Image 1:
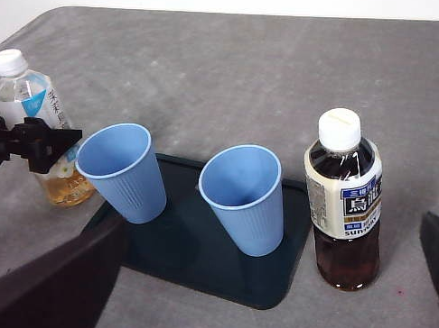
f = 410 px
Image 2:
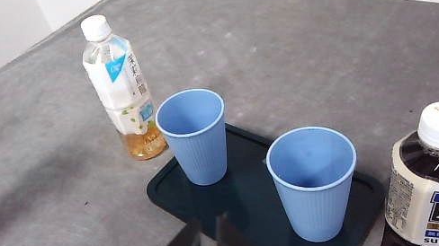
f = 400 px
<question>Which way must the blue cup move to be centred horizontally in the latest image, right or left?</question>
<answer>left</answer>
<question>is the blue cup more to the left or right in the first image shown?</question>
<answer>left</answer>
